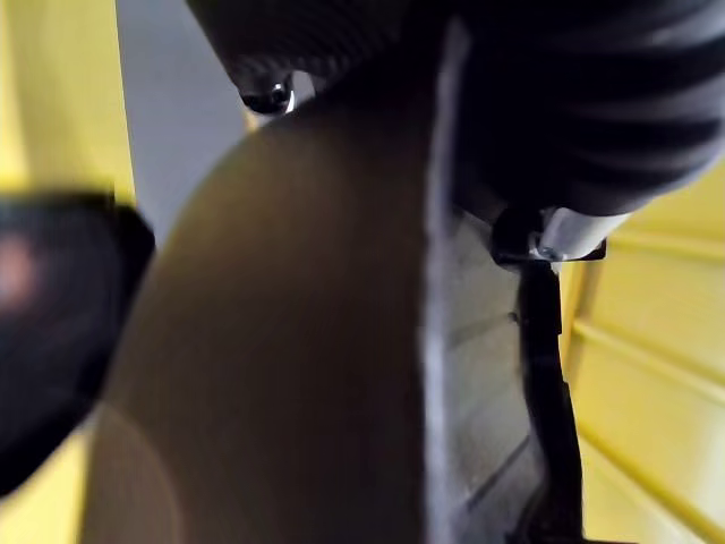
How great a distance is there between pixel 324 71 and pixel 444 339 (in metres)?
0.053

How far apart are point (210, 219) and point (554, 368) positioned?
99mm

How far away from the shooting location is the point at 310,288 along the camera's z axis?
0.061 meters

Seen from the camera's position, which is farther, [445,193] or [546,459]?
[546,459]

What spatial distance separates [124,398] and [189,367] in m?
0.020

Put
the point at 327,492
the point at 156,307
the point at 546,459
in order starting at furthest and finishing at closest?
the point at 546,459 → the point at 156,307 → the point at 327,492

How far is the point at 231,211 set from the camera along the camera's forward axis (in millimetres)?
71

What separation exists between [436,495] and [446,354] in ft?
0.082

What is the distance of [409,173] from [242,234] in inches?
1.33

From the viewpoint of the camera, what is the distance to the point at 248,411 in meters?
0.059

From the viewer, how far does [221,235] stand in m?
0.070

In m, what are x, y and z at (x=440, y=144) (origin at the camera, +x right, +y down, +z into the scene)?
(0.012, -0.025, 0.061)

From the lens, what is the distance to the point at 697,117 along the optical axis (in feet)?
0.149

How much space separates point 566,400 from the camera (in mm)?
99

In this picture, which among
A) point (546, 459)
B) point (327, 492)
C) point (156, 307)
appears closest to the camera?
point (327, 492)

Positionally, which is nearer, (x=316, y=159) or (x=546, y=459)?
(x=316, y=159)

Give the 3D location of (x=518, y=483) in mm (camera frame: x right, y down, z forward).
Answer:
(37, 49, 89)

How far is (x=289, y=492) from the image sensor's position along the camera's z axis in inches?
2.09

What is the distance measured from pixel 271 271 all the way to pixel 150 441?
0.040 m

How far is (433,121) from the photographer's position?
59 mm

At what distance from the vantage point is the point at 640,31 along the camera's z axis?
4.0 cm

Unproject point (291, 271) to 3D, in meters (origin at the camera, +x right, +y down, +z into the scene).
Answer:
(-0.014, -0.003, 0.063)

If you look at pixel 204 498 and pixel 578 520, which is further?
pixel 578 520
